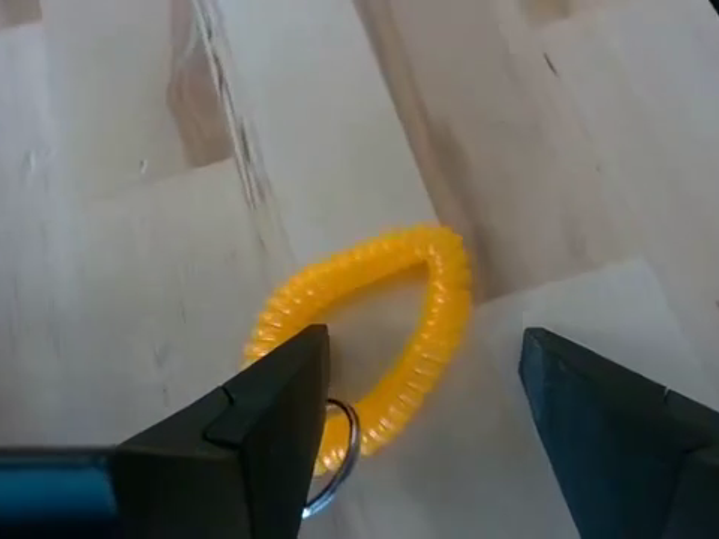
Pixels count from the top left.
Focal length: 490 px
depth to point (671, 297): 82 mm
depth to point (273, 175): 96 mm
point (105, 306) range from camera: 93 mm
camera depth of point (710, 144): 88 mm
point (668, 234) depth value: 85 mm
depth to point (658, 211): 86 mm
